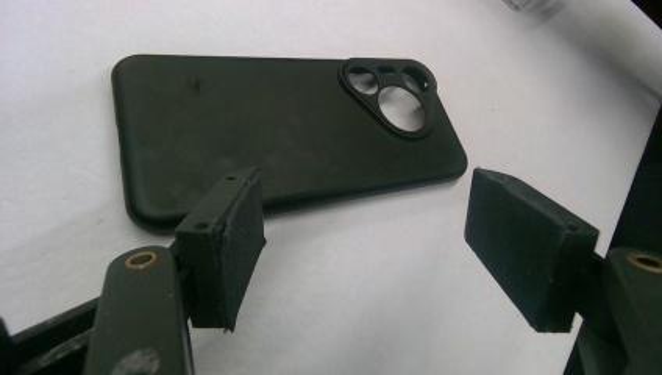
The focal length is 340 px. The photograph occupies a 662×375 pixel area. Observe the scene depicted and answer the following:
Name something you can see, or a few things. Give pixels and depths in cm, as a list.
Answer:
- black case (274, 124): 15.0 cm

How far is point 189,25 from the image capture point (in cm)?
16.8

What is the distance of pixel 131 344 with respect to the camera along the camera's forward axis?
1.88 inches

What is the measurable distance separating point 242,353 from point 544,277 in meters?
0.099

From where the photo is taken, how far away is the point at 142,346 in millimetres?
48

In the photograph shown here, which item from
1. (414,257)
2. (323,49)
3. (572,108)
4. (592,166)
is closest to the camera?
(414,257)

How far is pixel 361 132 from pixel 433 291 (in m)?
0.083

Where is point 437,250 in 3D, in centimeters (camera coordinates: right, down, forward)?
(5.3, 3.1, 16.8)

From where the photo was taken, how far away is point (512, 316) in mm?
169

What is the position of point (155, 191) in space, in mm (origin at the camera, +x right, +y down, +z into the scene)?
(-63, 1, 121)

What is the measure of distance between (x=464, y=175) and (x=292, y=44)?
123 mm

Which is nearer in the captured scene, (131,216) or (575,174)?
(131,216)

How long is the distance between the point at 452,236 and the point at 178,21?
0.175 meters

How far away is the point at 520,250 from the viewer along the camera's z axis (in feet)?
0.266

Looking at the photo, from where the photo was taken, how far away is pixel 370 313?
5.64 inches

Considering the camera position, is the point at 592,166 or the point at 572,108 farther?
the point at 572,108

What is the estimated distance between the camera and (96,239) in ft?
0.386

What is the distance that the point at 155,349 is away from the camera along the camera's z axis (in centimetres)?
4.7
